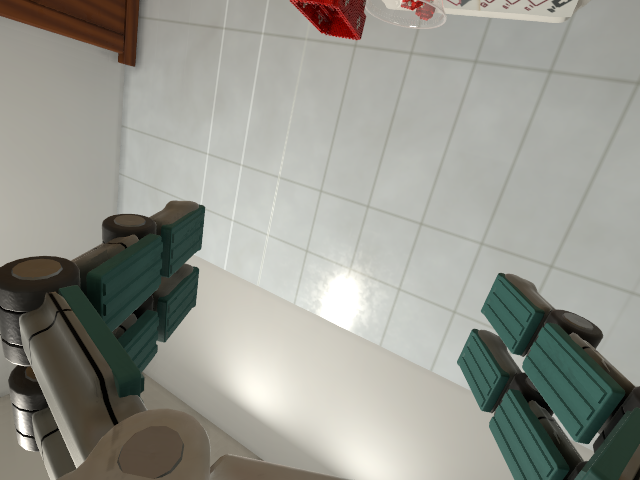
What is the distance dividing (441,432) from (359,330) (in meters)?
0.467

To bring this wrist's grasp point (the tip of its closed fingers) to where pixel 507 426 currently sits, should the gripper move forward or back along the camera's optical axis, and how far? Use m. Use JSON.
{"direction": "back", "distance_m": 0.032}

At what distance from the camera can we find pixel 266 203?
1450 millimetres

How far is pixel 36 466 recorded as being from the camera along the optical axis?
146.9 cm

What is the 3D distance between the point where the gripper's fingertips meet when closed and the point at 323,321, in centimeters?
131.8

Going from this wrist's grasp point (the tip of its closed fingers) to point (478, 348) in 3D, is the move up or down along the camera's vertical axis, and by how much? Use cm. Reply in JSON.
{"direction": "down", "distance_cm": 2.4}

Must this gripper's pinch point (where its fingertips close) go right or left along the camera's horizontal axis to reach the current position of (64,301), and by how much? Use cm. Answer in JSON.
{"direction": "left", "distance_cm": 6.0}

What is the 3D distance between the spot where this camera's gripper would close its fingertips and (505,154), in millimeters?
1066

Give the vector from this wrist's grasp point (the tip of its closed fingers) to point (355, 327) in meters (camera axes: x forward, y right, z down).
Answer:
(1.208, 0.131, 0.323)

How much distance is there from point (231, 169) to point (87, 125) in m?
0.775

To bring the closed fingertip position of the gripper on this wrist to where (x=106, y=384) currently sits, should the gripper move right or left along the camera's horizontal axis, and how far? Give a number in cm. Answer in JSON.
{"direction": "left", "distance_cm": 4.3}

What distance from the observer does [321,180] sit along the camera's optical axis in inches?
51.75

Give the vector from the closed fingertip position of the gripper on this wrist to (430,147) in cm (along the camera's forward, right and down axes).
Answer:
(96.8, 34.9, -32.0)

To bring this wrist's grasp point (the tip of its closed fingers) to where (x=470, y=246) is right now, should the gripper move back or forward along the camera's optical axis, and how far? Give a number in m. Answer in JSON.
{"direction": "forward", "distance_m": 0.964}

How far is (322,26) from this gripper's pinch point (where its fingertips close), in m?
0.562

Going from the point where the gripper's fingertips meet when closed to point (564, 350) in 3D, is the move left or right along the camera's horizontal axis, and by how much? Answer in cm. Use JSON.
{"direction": "right", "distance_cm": 6.1}

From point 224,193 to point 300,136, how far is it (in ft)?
1.503

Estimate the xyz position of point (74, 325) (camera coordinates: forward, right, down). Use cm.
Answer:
(6.4, -4.6, 1.6)

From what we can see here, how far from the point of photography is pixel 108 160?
5.870ft

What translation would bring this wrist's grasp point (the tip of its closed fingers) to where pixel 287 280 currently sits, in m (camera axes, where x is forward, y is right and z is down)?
(1.320, -0.147, 0.152)
